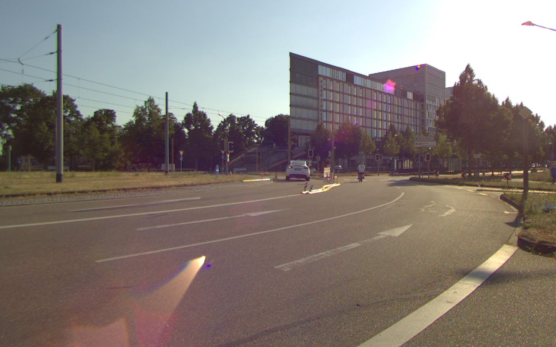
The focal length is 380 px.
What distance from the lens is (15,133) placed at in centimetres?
7872

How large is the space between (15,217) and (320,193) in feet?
33.5

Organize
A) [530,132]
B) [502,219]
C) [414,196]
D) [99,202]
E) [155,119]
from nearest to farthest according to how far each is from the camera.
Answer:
[502,219], [99,202], [414,196], [530,132], [155,119]

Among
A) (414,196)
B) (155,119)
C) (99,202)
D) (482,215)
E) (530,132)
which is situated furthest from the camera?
(155,119)

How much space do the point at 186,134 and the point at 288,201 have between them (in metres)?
60.5

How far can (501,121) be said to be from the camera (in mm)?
45474

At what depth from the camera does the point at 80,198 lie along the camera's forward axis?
13674mm

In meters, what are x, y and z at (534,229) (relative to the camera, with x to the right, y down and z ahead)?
(5.03, 1.07, 7.03)

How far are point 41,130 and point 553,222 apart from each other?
84.6 meters

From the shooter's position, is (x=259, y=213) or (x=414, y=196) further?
(x=414, y=196)

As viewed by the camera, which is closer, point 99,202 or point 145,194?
point 99,202

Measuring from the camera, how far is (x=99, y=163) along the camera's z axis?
8260 cm

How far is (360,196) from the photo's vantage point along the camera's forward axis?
15.2 meters

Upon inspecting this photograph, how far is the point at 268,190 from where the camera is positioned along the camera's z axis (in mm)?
17622

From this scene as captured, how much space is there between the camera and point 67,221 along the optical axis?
9.11 m

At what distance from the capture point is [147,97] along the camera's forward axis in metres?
71.1

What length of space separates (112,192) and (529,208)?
14385mm

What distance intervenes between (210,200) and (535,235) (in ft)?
31.3

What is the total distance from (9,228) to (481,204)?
13.1m

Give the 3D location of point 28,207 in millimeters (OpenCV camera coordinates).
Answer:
(-7067, 925, 11527)

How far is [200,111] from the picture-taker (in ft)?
225

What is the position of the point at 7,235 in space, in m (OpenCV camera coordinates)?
(-5.00, 1.10, 7.59)
